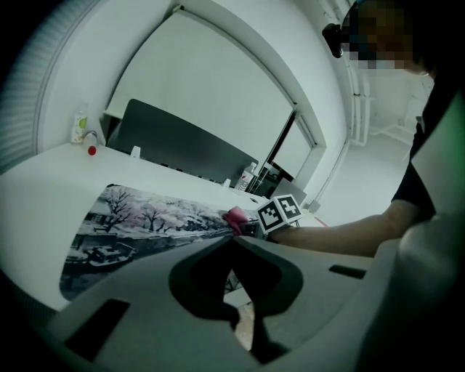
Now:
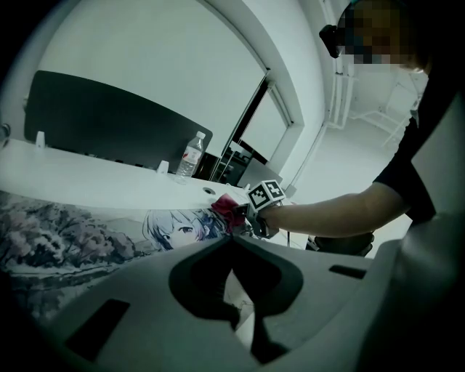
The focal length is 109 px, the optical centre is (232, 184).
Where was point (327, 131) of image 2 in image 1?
[350, 147]
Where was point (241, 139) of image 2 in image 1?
[273, 160]
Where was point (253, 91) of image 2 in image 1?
[284, 123]
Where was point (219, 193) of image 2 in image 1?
[260, 203]
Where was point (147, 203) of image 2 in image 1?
[229, 204]
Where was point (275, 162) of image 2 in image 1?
[300, 179]
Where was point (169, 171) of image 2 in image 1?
[230, 186]
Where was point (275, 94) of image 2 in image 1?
[300, 122]
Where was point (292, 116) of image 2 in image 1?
[315, 139]
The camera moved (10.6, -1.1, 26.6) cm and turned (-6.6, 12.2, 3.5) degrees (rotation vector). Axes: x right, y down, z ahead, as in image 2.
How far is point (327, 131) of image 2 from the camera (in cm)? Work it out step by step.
In image 1: (350, 147)
Lens distortion: too large to triangulate
Depth ~ 198.0 cm
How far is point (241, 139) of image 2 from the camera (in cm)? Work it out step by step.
In image 1: (273, 160)
Lens distortion: small
With the camera's turn undone = (273, 160) rotated by (6.6, -12.2, -3.5) degrees = (247, 146)
Parallax in y = 146 - 139 = 7 px, too small to triangulate
Depth ~ 95.8 cm
